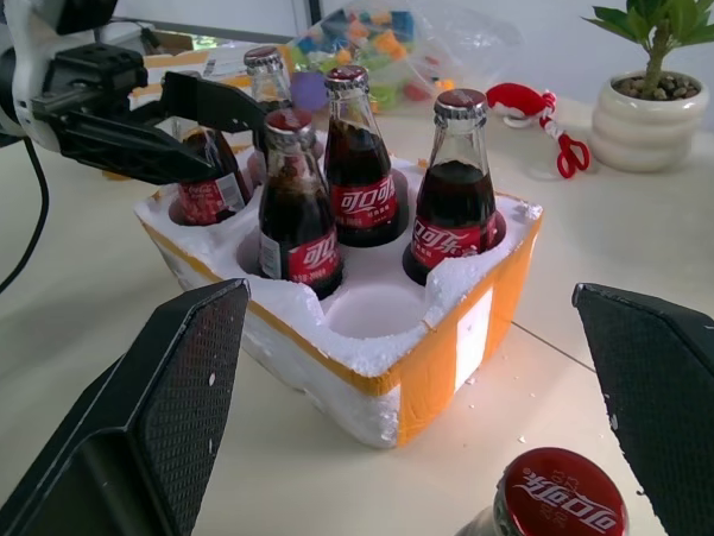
Report the depth value at point [569, 480]. Answer: about 10.5 cm
How far off is point [366, 499] from whoever took this picture? Answer: about 27.0 cm
I'd like the distance from the camera to point [437, 490]. Answer: about 27.0 cm
What's the 3D distance point [437, 490] to point [689, 83]? Answer: about 48.2 cm
How far does the camera sit from point [92, 152]? Answer: about 24.8 cm
Guess how far point [555, 199] is from the lens. Answer: about 48.0 cm
